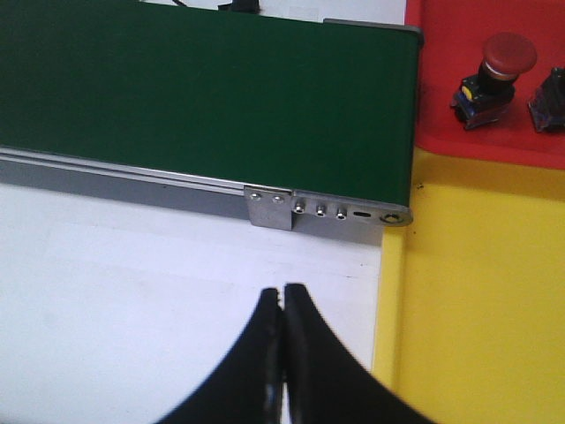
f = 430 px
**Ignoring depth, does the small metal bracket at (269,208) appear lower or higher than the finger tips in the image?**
higher

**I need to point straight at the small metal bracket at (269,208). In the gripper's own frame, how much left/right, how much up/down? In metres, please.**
0.012 m left; 0.042 m down

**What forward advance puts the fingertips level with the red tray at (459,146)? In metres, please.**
0.233 m

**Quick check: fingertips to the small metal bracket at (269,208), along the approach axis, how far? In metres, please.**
0.190 m

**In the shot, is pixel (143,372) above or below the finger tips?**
below

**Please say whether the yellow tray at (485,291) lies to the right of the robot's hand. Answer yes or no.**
yes

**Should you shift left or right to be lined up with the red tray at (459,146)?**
right

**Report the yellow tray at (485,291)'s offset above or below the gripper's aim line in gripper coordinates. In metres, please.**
0.104 m down

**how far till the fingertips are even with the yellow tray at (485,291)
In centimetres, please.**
18.1 cm

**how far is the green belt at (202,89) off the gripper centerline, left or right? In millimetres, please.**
62 mm left

